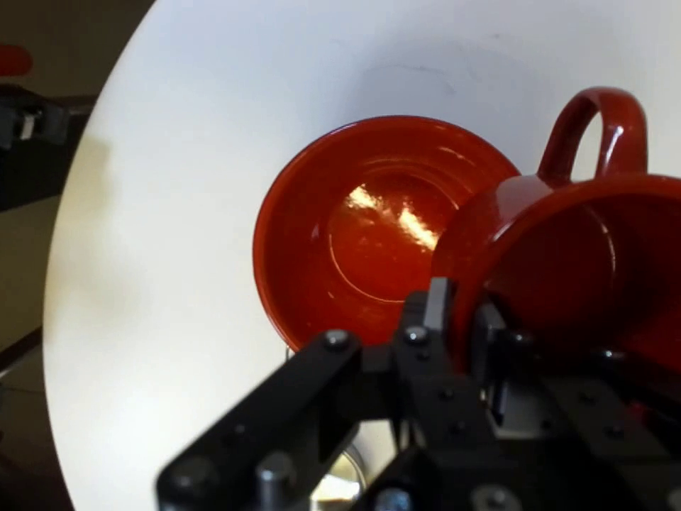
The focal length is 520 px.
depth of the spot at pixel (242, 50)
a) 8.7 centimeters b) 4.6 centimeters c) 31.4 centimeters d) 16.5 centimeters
c
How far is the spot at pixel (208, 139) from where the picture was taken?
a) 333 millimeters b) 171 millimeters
a
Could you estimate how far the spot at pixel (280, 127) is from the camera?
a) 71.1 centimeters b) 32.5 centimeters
b
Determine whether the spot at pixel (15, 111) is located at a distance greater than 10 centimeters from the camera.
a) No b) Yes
b
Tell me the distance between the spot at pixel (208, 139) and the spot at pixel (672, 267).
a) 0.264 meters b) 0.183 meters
a
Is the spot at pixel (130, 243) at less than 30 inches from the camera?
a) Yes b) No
a
